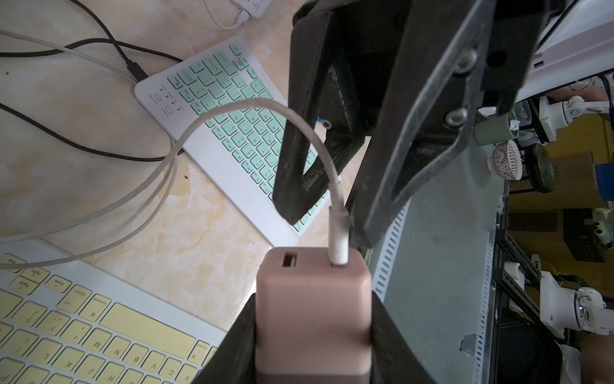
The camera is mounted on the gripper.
nearer item, point x=489, y=322 vs the pink charger block near x=312, y=309: The pink charger block near x=312, y=309.
measured depth of the green keyboard near x=246, y=127: 28cm.
depth to point x=264, y=143: 29cm.
point x=237, y=78 depth (from camera): 28cm.
